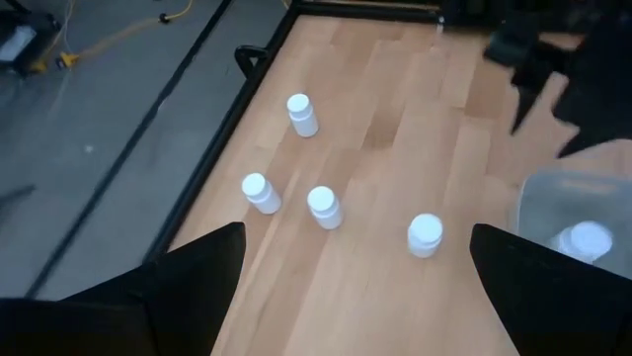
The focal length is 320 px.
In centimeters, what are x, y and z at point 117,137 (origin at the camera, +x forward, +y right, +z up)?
(197.7, -125.9, 26.8)

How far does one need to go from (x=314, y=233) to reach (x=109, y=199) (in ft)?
5.654

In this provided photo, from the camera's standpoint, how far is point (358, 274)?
439 millimetres

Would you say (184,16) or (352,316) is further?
(184,16)

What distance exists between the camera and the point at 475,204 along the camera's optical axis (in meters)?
0.450

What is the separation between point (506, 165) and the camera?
18.37 inches

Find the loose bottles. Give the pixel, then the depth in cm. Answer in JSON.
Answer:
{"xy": [326, 209], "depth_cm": 41.9}

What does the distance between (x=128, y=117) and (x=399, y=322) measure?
7.185 feet

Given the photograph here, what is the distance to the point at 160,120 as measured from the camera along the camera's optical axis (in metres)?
1.969

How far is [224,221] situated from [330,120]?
25.1 centimetres

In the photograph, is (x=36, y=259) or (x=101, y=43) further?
(x=101, y=43)

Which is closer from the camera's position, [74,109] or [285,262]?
[285,262]

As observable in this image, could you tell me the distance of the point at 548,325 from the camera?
73mm

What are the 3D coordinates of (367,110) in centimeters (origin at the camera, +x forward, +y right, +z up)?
(56.4, 8.7, 12.4)

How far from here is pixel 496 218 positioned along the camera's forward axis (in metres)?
0.436

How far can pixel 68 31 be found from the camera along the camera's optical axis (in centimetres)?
270.9

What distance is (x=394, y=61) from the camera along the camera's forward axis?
0.604 meters

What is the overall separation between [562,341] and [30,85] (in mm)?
3392
